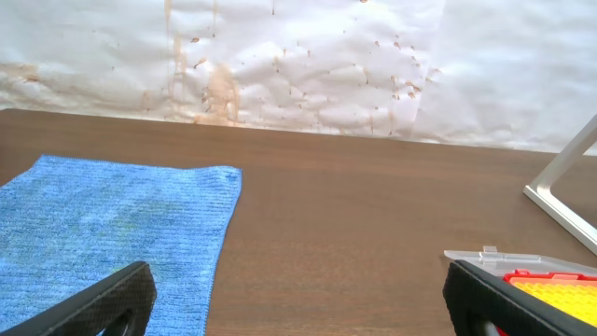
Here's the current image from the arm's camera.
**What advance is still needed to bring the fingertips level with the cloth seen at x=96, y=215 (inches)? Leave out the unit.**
8.1

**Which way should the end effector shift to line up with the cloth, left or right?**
left

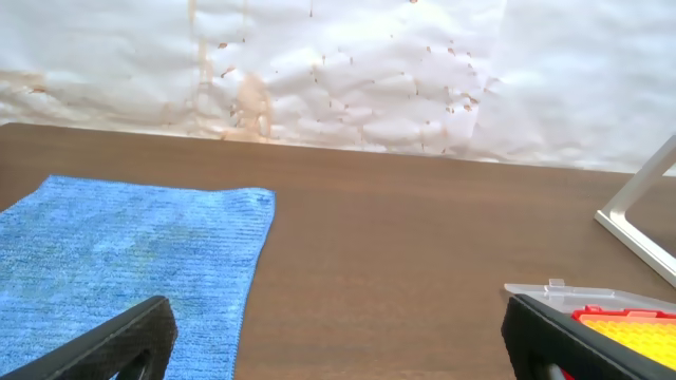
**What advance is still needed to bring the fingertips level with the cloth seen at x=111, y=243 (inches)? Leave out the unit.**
8.1

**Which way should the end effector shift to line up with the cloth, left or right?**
left

